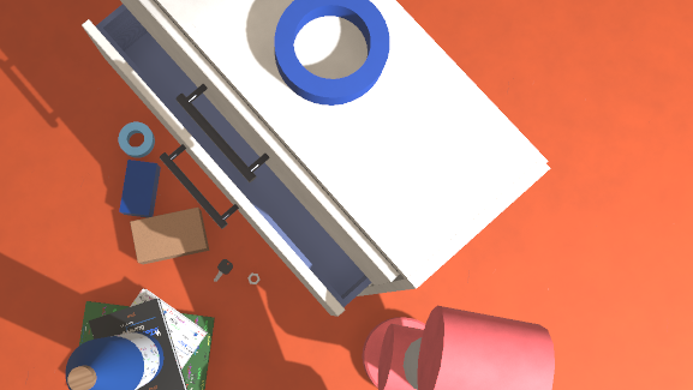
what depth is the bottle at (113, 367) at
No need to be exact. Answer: 30 inches
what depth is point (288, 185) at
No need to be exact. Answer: 29 inches
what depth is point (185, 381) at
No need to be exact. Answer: 42 inches
